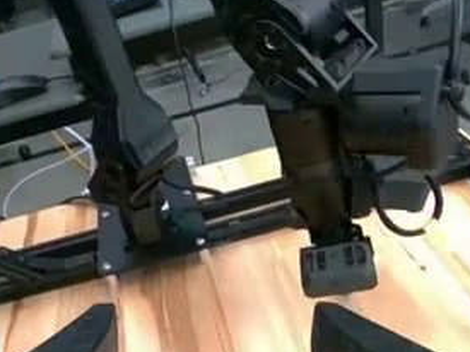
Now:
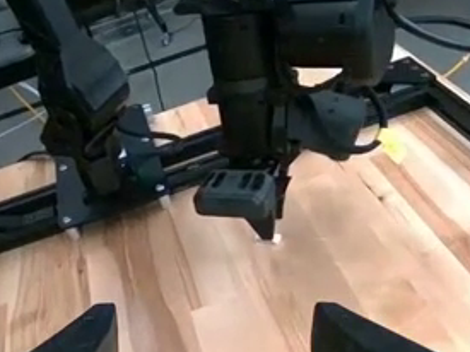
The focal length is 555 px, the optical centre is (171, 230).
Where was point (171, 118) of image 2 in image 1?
[213, 173]
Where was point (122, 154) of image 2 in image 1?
[164, 206]
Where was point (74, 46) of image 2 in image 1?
[131, 103]
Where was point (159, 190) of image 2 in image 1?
[200, 243]
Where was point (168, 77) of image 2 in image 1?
[207, 129]
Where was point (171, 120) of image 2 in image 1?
[213, 174]
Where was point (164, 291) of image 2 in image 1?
[200, 345]
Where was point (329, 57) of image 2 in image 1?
moved
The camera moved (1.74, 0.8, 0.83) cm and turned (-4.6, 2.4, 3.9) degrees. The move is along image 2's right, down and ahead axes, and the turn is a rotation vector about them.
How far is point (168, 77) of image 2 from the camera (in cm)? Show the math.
In image 1: (207, 129)
Lens distortion: small
With the camera's turn undone = (207, 129) rotated by (4.6, -2.4, -3.9) degrees = (176, 81)
Disparity in x = 176 - 168 = 8 px, too small to triangulate
Depth: about 271.9 cm
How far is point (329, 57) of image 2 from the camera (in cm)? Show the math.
In image 1: it moved, so can't triangulate
Depth: about 36.4 cm
